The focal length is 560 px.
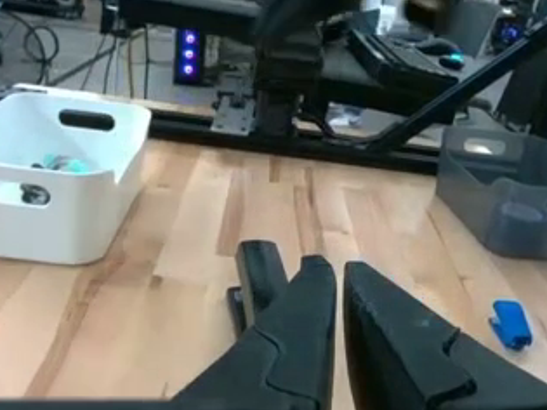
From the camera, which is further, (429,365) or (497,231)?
(497,231)

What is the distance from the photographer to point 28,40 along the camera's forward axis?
314.2 cm

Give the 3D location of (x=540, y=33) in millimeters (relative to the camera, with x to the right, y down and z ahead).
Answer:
(357, -228, 729)

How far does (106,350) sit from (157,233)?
0.153 metres

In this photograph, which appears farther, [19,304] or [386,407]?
[19,304]

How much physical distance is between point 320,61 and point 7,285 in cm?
49.0

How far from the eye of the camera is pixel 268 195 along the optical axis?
610 mm

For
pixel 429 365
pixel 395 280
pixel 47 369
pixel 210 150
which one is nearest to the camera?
pixel 429 365

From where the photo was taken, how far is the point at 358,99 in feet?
2.905

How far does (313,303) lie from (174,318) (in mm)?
338

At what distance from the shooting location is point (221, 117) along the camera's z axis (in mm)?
744

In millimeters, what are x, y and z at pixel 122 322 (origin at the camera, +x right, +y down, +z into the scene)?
(-105, 81, 396)

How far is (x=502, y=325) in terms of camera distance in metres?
0.445

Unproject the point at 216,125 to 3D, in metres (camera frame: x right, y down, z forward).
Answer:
(-0.073, -0.102, 0.726)

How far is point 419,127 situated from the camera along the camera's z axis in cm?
77.0

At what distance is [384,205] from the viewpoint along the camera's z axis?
634 mm

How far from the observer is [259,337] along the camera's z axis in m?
0.074

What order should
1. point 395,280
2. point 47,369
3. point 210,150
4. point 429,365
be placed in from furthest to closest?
1. point 210,150
2. point 395,280
3. point 47,369
4. point 429,365

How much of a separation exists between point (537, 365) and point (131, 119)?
1.359ft

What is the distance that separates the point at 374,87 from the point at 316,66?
6.61 inches

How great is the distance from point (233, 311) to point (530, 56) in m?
0.569

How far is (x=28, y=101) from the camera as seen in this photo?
0.546 m

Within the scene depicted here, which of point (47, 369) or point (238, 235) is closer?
point (47, 369)
